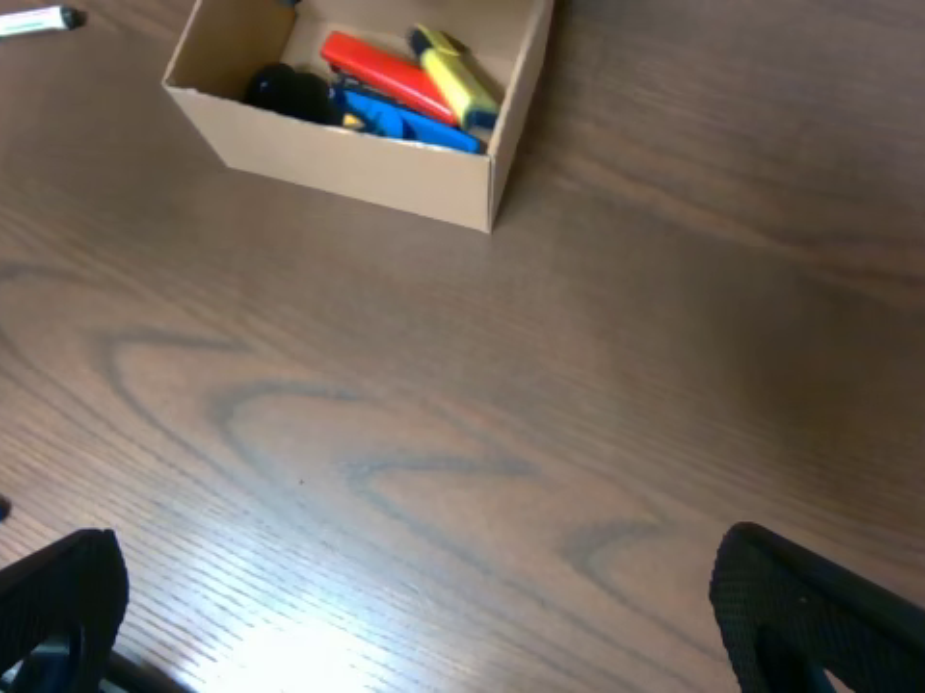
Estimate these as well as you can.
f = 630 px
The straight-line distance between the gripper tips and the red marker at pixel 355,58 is 0.379 m.
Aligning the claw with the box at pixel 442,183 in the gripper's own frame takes 0.015 m right and 0.006 m up.
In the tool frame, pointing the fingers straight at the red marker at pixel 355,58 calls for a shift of 0.040 m left and 0.072 m up.
